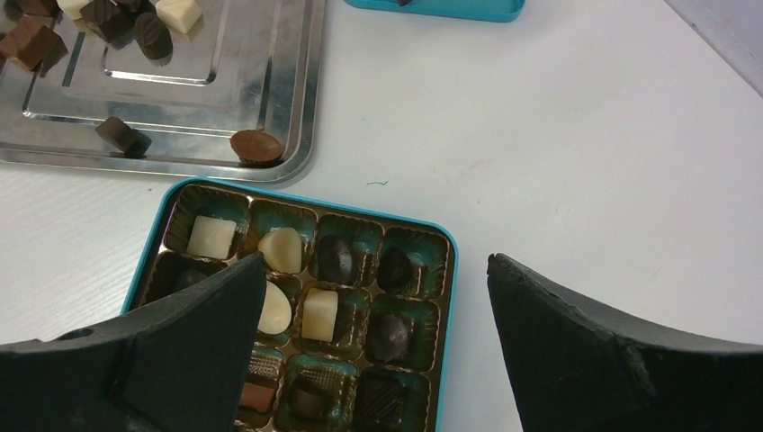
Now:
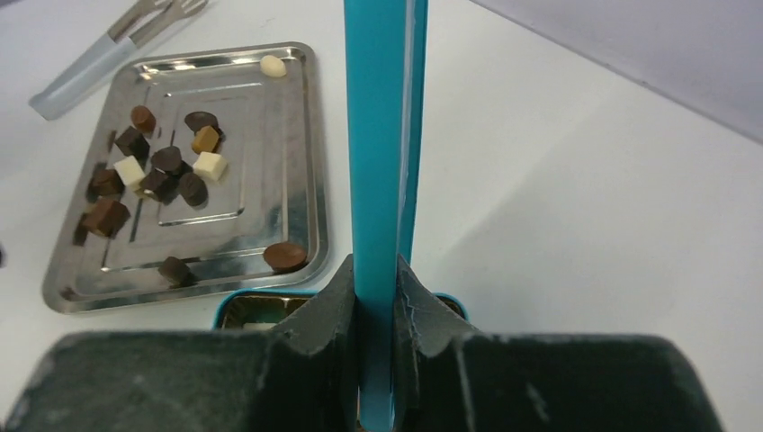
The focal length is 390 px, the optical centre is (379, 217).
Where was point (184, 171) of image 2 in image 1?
[144, 10]
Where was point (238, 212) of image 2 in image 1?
[208, 81]
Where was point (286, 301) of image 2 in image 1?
[251, 200]
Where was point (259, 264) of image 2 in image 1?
[224, 149]
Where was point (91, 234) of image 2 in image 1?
[11, 63]
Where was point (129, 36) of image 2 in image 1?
out of view
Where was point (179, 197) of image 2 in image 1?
[134, 43]
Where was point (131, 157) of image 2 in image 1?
out of view
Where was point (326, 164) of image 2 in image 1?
[324, 45]
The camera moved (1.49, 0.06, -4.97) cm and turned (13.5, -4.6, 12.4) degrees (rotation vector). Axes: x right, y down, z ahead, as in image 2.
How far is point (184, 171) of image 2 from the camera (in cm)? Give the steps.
Same point in image 1: (144, 10)
Lens distortion: small
Corrected for the turn = (144, 10) rotated by (-13.5, 4.6, -12.4) degrees = (175, 166)
Disparity in x = 175 - 184 = -9 px, too small to triangulate
Depth by eye ~ 41.4 cm
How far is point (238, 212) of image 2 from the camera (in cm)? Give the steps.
Same point in image 1: (208, 81)
Lens distortion: small
Corrected for the turn = (208, 81) rotated by (-13.5, 4.6, -12.4) degrees = (236, 213)
Disparity in x = 236 - 238 = -2 px, too small to triangulate
Depth by eye ~ 39.1 cm
